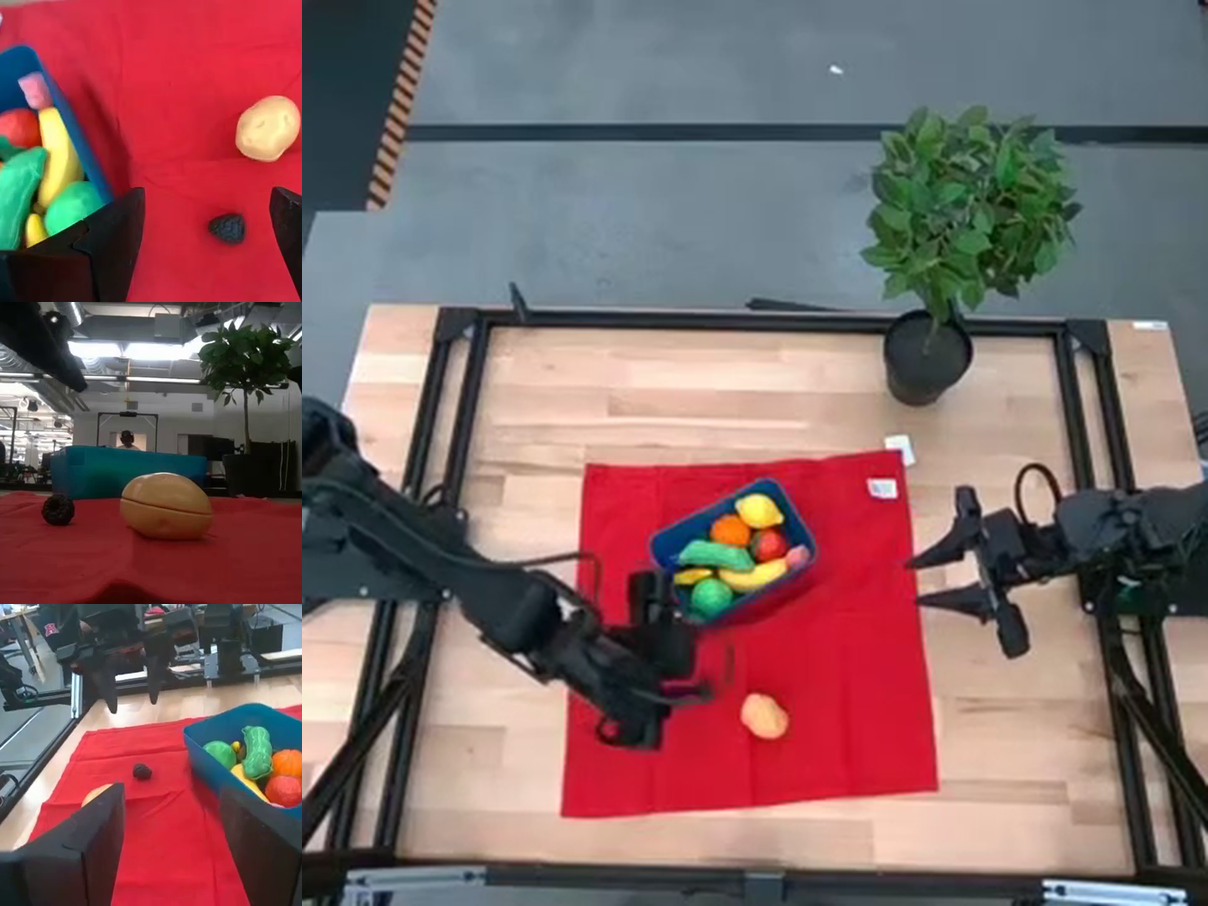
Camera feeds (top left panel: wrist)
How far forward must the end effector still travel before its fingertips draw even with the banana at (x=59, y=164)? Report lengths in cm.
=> 10.1 centimeters
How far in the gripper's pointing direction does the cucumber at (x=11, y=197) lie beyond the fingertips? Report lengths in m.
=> 0.071 meters
